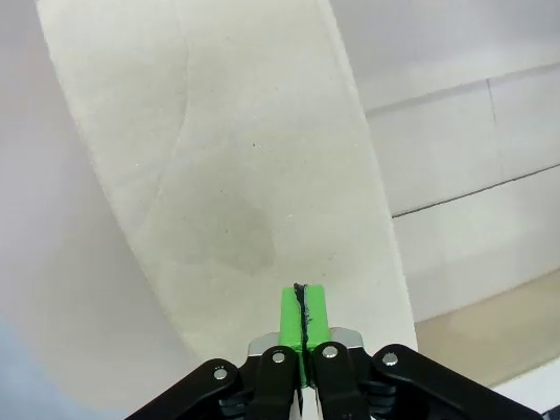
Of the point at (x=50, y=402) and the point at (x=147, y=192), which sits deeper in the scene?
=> The point at (x=50, y=402) is farther.
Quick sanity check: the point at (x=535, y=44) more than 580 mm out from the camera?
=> Nope.
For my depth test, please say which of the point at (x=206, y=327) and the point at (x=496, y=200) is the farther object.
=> The point at (x=496, y=200), I'd say.
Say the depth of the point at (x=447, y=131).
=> I'd estimate 285 mm.
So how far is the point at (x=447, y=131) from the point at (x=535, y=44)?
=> It comes to 118 mm.
